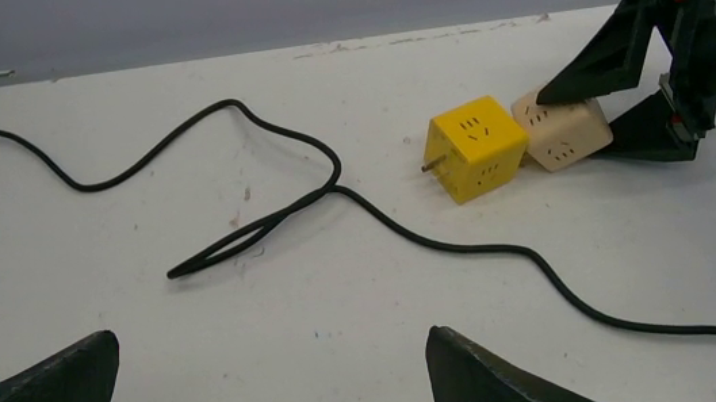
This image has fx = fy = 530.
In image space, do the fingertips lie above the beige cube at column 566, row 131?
No.

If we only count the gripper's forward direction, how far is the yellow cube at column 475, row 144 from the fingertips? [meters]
0.268 m.

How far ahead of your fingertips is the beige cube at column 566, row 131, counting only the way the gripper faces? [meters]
0.281 m.

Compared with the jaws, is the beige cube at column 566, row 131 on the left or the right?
Right.

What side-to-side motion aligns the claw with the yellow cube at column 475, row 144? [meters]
Right 0.151 m.

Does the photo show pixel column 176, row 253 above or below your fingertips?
Above.

